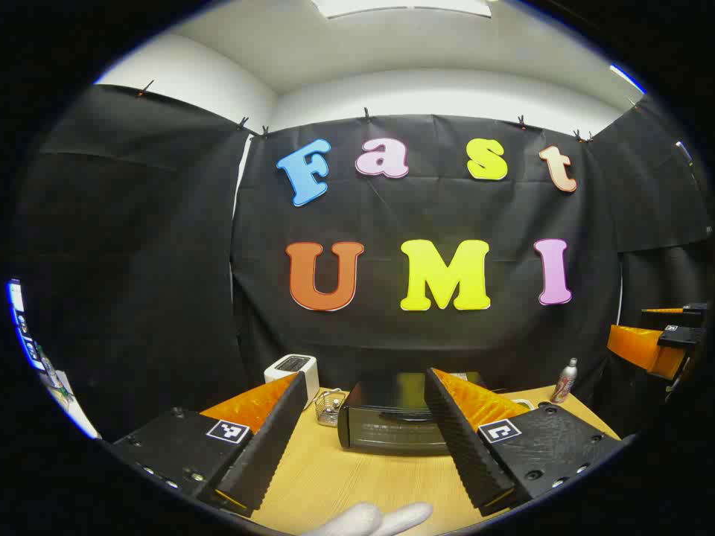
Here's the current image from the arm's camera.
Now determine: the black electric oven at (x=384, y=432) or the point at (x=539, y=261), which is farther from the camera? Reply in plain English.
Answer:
Depth comparison of the black electric oven at (x=384, y=432) and the point at (x=539, y=261): the farther is the point at (x=539, y=261).
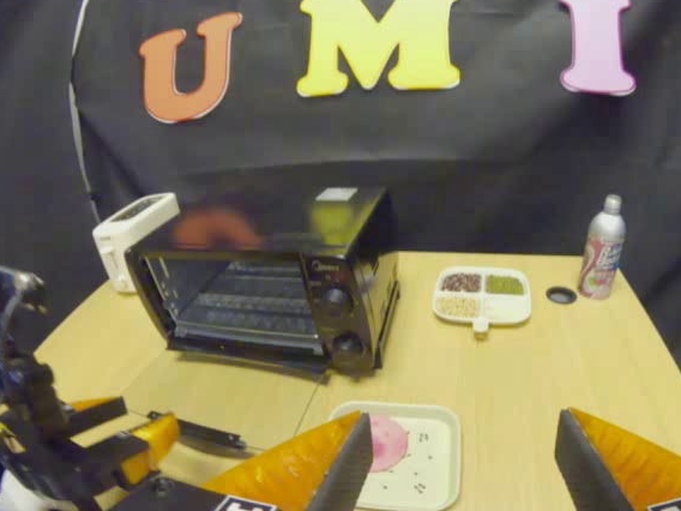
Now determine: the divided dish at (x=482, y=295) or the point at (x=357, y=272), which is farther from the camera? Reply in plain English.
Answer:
Depth comparison of the divided dish at (x=482, y=295) and the point at (x=357, y=272): the farther is the divided dish at (x=482, y=295).
